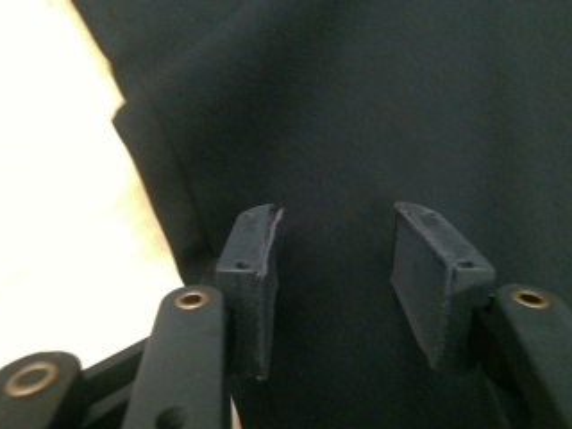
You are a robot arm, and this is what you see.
Query: depth check: point [454, 185] vs point [540, 333], which is farther
Reply in plain English.
Result: Of point [454, 185] and point [540, 333], the one with the larger depth is point [454, 185].
Query: depth check: point [0, 313] vs point [524, 335], which is farther
Reply in plain English.
Result: Of point [0, 313] and point [524, 335], the one with the larger depth is point [0, 313].
Query: depth check: point [15, 168] vs point [351, 322], which is farther
Reply in plain English.
Result: Of point [15, 168] and point [351, 322], the one with the larger depth is point [15, 168].
Query: What's the camera depth reading for point [451, 260] in inches? Reply in plain English.
Result: The range from the camera to point [451, 260] is 2.9 inches.
Query: how far away is point [0, 313] from point [351, 322]
Give it in inches. Reply in plain English.
Result: Point [351, 322] and point [0, 313] are 4.8 inches apart.
Query: Point [524, 335] is how far from point [451, 260] in inches? Reply in plain English.
Result: The real-world distance between point [451, 260] and point [524, 335] is approximately 0.8 inches.
Query: What distance is there between point [15, 168] and point [454, 185] in inches? Reply in plain English.
Result: In the real scene, point [15, 168] and point [454, 185] are separated by 6.8 inches, point to point.
